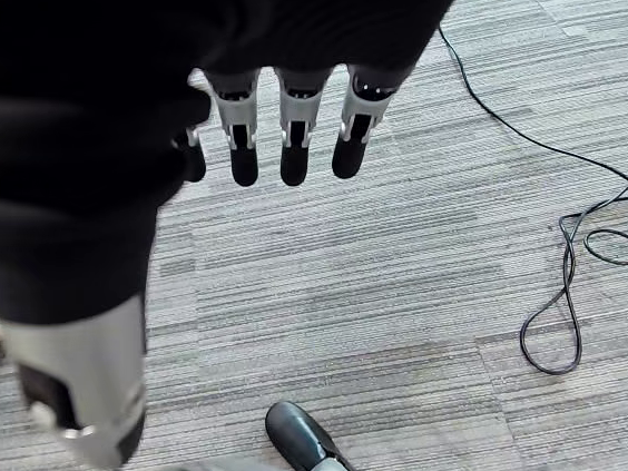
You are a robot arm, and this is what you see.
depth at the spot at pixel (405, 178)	0.76 m
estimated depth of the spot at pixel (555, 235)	0.68 m
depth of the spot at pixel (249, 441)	0.53 m
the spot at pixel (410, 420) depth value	0.54 m
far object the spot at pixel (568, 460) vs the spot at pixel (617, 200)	the spot at pixel (617, 200)
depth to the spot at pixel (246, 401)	0.56 m
